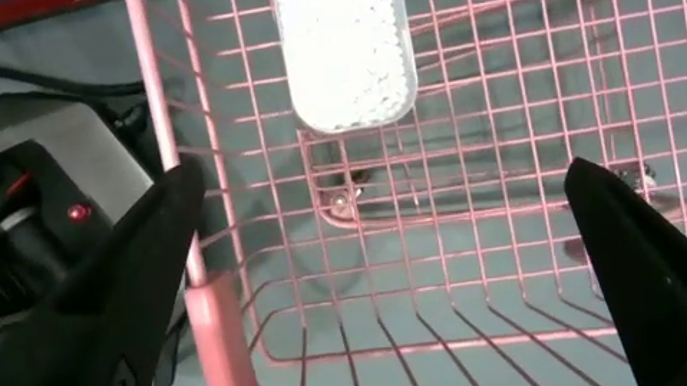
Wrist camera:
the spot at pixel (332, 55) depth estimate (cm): 23
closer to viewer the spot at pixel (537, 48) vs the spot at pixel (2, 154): spot at pixel (2, 154)
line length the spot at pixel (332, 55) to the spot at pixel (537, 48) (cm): 74
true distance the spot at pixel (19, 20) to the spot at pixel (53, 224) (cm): 44
